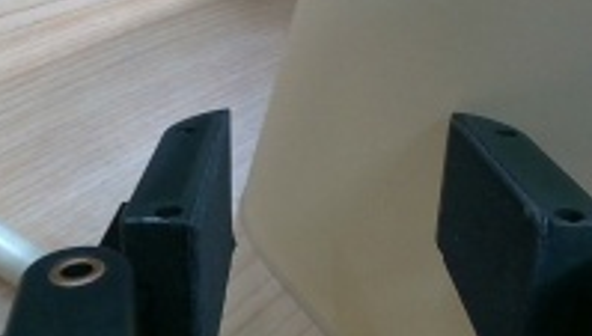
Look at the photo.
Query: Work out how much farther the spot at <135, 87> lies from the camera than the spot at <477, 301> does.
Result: About 11.0 cm.
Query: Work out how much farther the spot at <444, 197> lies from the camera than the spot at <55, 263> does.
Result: About 3.3 cm.
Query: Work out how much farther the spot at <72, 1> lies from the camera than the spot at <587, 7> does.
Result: About 12.9 cm.
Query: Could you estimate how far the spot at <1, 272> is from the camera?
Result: About 15.0 cm.
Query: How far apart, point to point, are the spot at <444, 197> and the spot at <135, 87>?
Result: About 12.6 cm.
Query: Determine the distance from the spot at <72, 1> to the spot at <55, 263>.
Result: About 16.5 cm.
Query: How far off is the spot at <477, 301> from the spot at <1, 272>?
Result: About 11.1 cm.
